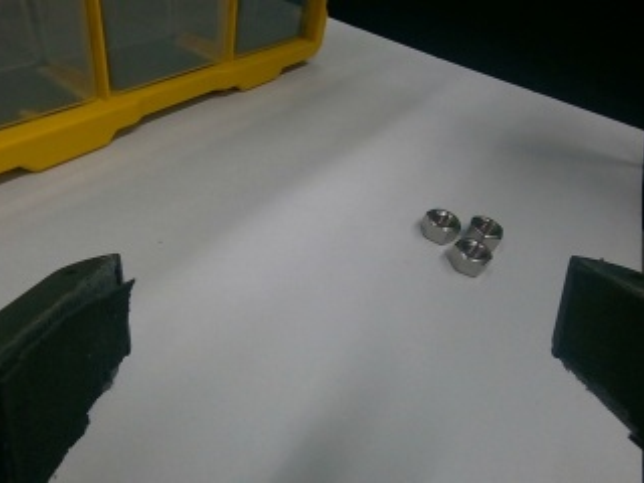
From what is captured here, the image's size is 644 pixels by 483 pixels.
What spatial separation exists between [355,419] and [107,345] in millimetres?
126

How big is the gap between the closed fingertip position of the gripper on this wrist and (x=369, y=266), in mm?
139

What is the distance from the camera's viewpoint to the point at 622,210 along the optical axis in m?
0.359

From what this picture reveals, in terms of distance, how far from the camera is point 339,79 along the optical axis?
0.446 m

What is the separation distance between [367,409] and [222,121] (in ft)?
0.797

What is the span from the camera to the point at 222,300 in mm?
211

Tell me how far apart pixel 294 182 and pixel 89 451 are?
19.7 cm

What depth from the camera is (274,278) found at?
9.00 inches

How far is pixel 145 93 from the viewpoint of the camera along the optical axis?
0.296 m

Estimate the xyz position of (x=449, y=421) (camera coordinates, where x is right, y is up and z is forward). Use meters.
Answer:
(0.055, -0.078, 0.191)

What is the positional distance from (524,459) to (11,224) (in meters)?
0.266

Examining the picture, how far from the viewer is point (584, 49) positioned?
1.164 meters

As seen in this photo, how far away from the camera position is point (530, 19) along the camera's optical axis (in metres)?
1.176

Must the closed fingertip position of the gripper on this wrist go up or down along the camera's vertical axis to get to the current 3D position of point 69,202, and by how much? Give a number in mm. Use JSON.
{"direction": "up", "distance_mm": 29}

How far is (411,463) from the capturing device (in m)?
0.173

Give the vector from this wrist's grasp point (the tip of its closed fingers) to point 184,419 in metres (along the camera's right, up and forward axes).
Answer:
(-0.057, -0.061, 0.052)

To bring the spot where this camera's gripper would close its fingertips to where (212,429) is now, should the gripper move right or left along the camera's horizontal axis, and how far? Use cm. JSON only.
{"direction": "left", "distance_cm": 4.6}

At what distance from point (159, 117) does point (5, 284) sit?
0.175 metres

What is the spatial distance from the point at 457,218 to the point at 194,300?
171 millimetres

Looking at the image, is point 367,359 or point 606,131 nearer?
point 367,359

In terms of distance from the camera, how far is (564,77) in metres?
1.226

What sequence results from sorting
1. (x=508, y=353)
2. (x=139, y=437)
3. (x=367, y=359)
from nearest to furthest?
(x=139, y=437) < (x=367, y=359) < (x=508, y=353)

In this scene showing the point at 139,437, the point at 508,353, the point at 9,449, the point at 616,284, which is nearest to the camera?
the point at 9,449

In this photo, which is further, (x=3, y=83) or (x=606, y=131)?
(x=606, y=131)

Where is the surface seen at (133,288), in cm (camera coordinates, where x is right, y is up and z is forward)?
(-9.0, -2.3, 20.4)

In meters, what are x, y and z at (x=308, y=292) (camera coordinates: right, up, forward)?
(-0.007, -0.027, 0.227)

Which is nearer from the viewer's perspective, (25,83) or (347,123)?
(25,83)
